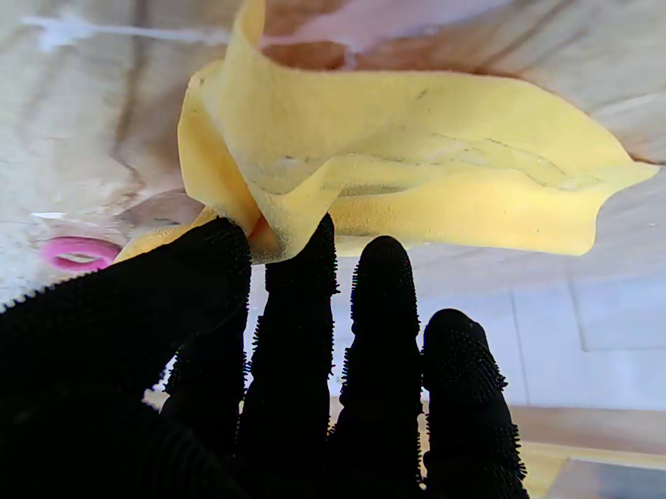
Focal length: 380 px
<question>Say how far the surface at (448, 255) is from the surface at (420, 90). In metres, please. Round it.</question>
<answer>Somewhere around 0.18 metres.</answer>
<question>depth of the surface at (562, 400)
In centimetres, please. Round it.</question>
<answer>That's 37 centimetres.</answer>
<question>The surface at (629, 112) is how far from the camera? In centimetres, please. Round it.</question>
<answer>About 10 centimetres from the camera.</answer>
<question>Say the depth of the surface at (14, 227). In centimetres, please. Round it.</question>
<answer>14 centimetres or so.</answer>
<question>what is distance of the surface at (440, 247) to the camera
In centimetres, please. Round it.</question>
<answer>Roughly 23 centimetres from the viewpoint.</answer>
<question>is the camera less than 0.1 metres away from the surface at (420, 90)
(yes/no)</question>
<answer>Yes.</answer>
